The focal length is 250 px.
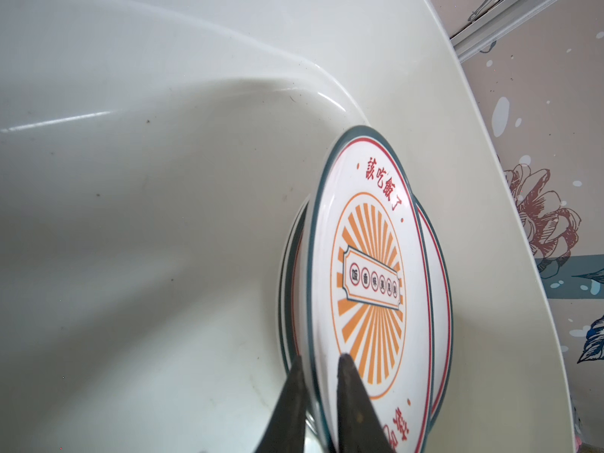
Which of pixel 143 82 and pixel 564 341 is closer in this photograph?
pixel 143 82

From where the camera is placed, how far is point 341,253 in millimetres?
137

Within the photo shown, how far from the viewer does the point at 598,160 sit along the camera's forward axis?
0.375m

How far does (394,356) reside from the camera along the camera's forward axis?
0.569 feet

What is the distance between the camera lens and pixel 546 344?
193 millimetres

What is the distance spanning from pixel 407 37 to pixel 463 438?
0.920 feet

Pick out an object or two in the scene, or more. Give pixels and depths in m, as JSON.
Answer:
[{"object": "top sunburst plate", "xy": [369, 274], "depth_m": 0.161}]

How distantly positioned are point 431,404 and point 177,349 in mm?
185

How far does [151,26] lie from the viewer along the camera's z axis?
91 millimetres

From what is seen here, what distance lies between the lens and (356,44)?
0.166 m

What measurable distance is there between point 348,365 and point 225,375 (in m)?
0.069

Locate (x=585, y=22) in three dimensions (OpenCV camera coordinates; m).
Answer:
(0.425, -0.286, 0.342)

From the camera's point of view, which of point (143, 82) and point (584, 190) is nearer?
point (143, 82)

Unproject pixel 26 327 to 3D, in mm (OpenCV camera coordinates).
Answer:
(-89, 31, 92)

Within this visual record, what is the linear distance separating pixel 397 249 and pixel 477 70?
1.569ft

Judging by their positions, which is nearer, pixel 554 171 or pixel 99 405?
pixel 99 405

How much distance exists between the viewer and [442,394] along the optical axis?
0.196 metres

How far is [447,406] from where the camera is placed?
0.214 m
